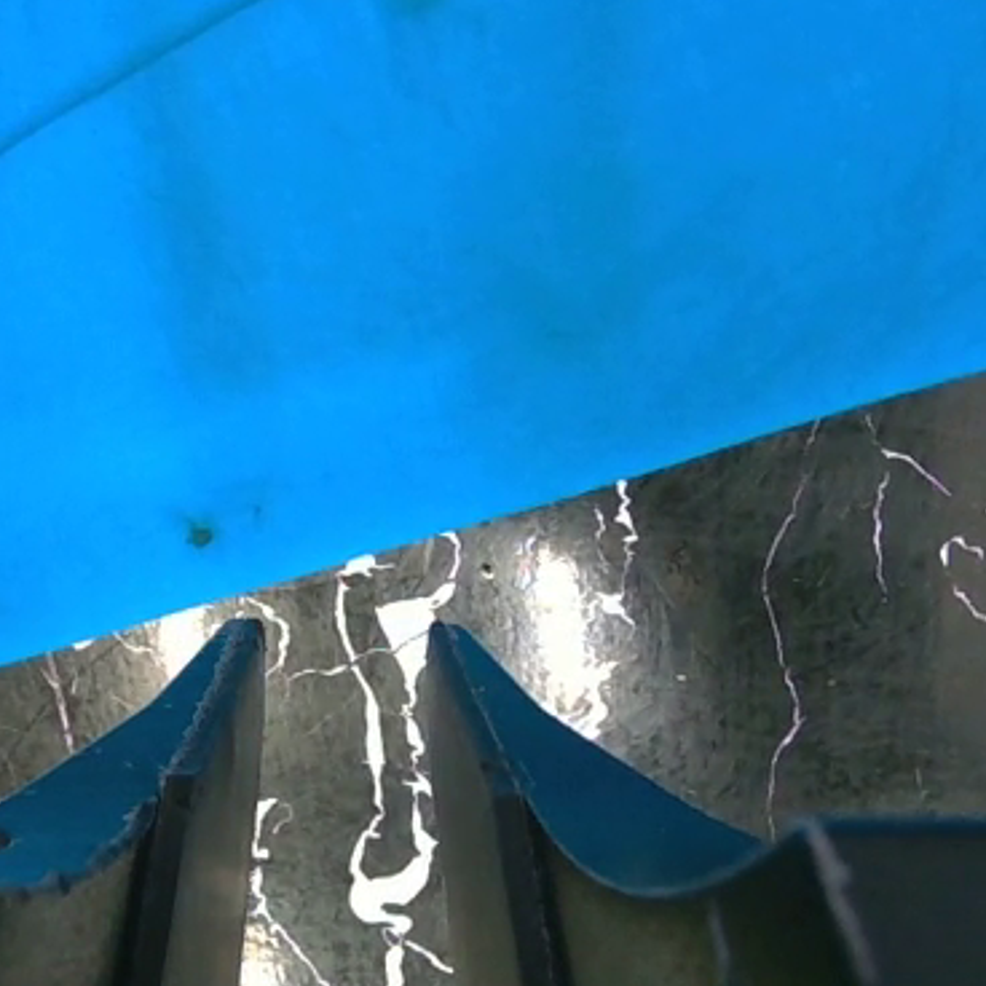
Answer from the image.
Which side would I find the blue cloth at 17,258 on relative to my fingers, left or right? My answer: left.
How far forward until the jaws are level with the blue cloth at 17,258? It's 98 mm.
